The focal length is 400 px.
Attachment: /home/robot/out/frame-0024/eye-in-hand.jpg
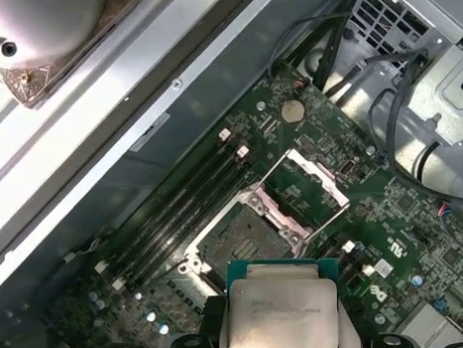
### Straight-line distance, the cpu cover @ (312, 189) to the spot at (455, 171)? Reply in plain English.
The segment joining the cpu cover @ (312, 189) and the spot at (455, 171) has a length of 0.130 meters.

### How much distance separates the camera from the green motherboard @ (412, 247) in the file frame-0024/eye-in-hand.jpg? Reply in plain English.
The depth of the green motherboard @ (412, 247) in the file frame-0024/eye-in-hand.jpg is 0.321 meters.

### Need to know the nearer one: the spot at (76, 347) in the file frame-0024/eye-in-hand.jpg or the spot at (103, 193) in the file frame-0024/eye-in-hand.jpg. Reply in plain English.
Measured from the camera, the closer of the spot at (76, 347) in the file frame-0024/eye-in-hand.jpg and the spot at (103, 193) in the file frame-0024/eye-in-hand.jpg is the spot at (103, 193) in the file frame-0024/eye-in-hand.jpg.

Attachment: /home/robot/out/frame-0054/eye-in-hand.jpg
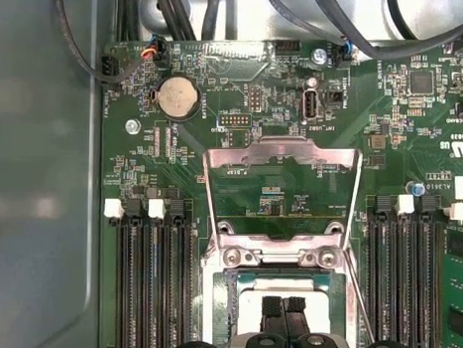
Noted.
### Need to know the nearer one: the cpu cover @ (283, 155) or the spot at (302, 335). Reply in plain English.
The cpu cover @ (283, 155) and the spot at (302, 335) differ in depth, and the closer of them is the spot at (302, 335).

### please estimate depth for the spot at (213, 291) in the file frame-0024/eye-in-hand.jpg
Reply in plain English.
By my estimate, the spot at (213, 291) in the file frame-0024/eye-in-hand.jpg is 0.331 meters from the camera.

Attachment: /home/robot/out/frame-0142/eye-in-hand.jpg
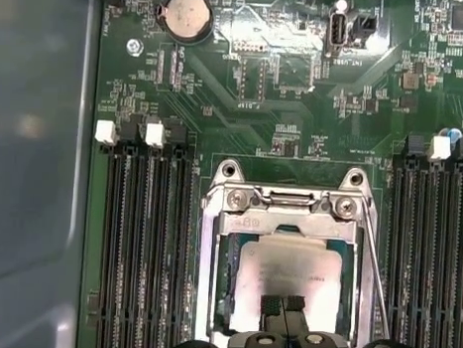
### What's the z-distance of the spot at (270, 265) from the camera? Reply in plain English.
The depth of the spot at (270, 265) is 0.165 meters.

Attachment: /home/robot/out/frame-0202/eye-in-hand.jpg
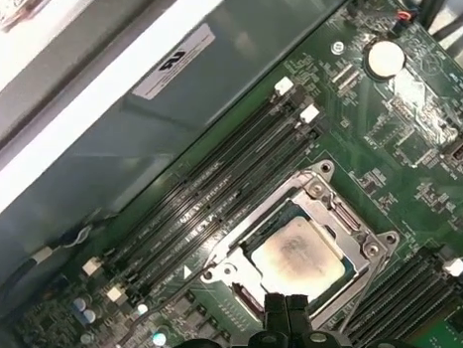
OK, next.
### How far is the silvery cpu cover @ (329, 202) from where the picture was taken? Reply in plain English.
From where the picture was taken, the silvery cpu cover @ (329, 202) is about 0.221 meters away.

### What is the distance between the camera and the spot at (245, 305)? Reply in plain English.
In camera coordinates, the spot at (245, 305) has a depth of 0.227 meters.

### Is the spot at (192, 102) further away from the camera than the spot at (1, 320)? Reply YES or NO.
NO

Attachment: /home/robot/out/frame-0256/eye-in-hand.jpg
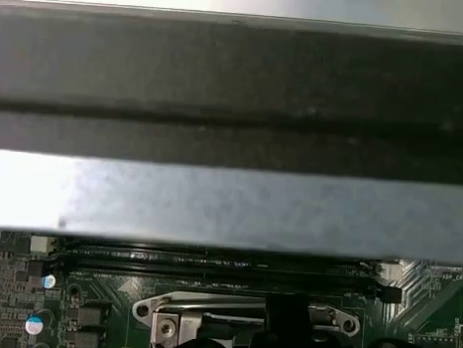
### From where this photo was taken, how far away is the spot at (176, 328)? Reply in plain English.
In camera coordinates, the spot at (176, 328) has a depth of 0.176 meters.

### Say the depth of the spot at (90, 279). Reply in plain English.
The range from the camera to the spot at (90, 279) is 0.185 meters.

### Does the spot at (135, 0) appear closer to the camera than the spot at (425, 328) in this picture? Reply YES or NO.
NO

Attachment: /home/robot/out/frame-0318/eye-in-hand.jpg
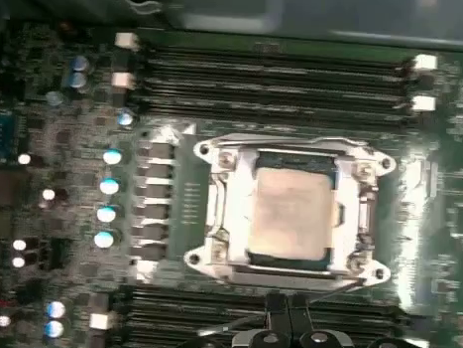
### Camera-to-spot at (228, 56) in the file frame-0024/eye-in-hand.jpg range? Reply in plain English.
Measured from the camera, the spot at (228, 56) in the file frame-0024/eye-in-hand.jpg is 0.227 meters away.

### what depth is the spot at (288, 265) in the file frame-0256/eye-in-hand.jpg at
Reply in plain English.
The camera is separated from the spot at (288, 265) in the file frame-0256/eye-in-hand.jpg by 0.179 meters.

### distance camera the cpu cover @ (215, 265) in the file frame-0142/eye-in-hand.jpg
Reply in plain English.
The distance between the lens and the cpu cover @ (215, 265) in the file frame-0142/eye-in-hand.jpg is 0.173 meters.

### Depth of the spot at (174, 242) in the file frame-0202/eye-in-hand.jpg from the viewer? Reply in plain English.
The z-distance from the camera to the spot at (174, 242) in the file frame-0202/eye-in-hand.jpg is 0.237 meters.

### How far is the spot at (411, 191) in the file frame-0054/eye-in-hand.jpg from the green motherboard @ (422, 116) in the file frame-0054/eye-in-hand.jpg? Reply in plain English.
A straight line from the spot at (411, 191) in the file frame-0054/eye-in-hand.jpg to the green motherboard @ (422, 116) in the file frame-0054/eye-in-hand.jpg would be 0.039 meters long.

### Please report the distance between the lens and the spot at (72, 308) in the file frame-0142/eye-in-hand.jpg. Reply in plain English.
The camera is separated from the spot at (72, 308) in the file frame-0142/eye-in-hand.jpg by 0.179 meters.

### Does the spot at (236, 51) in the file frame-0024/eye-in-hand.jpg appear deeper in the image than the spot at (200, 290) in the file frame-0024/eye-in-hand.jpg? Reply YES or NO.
NO

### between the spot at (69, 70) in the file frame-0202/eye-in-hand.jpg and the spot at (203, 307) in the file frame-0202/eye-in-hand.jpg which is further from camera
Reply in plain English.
Between the spot at (69, 70) in the file frame-0202/eye-in-hand.jpg and the spot at (203, 307) in the file frame-0202/eye-in-hand.jpg, the more distant from the lens is the spot at (203, 307) in the file frame-0202/eye-in-hand.jpg.

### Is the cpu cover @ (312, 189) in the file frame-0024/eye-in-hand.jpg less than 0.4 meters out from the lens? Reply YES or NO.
YES

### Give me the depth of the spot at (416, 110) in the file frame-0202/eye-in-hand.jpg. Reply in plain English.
The depth of the spot at (416, 110) in the file frame-0202/eye-in-hand.jpg is 0.218 meters.

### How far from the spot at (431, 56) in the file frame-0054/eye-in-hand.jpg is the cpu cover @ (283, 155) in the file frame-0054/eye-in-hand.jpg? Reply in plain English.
The direct distance between the cpu cover @ (283, 155) in the file frame-0054/eye-in-hand.jpg and the spot at (431, 56) in the file frame-0054/eye-in-hand.jpg works out to 0.091 meters.

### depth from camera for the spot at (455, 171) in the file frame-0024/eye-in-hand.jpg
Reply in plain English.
The spot at (455, 171) in the file frame-0024/eye-in-hand.jpg sits 0.333 meters from the camera.

